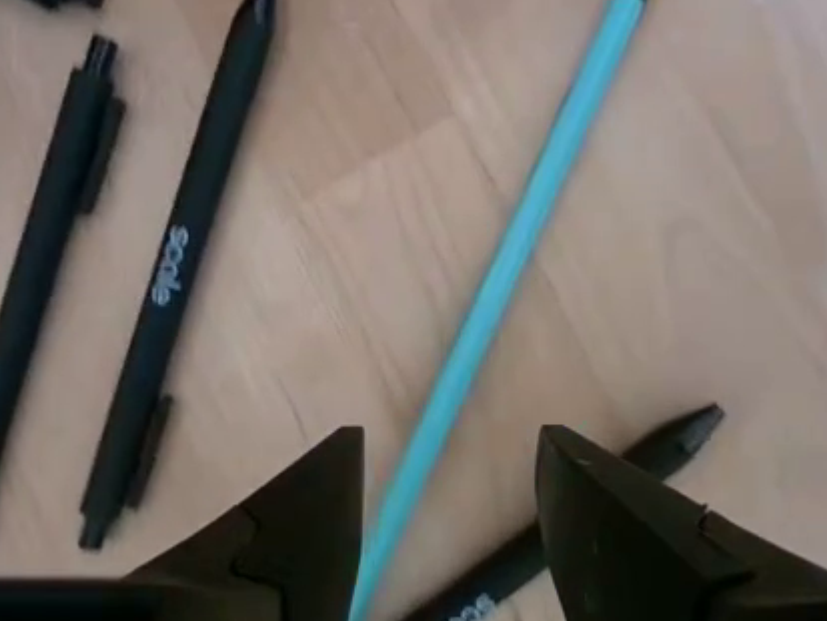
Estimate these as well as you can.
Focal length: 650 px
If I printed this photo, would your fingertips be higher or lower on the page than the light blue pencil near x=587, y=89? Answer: lower
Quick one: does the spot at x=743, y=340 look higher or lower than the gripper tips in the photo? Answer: higher
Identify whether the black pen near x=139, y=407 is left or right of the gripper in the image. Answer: left
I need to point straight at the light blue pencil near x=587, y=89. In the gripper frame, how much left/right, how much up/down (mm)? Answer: right 31 mm, up 59 mm
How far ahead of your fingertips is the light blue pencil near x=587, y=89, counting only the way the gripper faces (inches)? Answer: 2.1 in
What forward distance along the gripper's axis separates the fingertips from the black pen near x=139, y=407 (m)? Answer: 0.045 m
